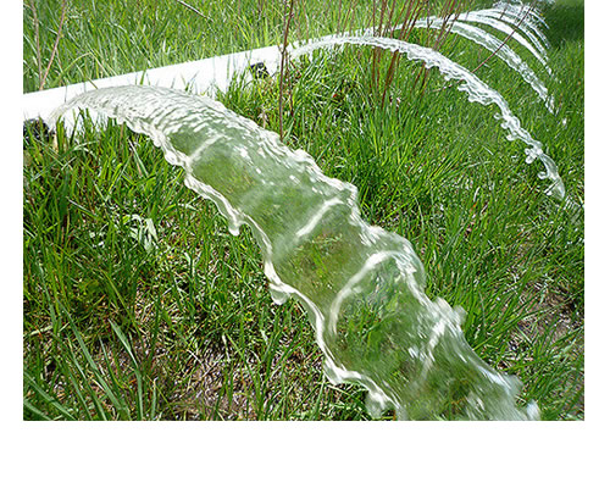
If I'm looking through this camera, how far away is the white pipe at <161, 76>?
2080 mm or so.

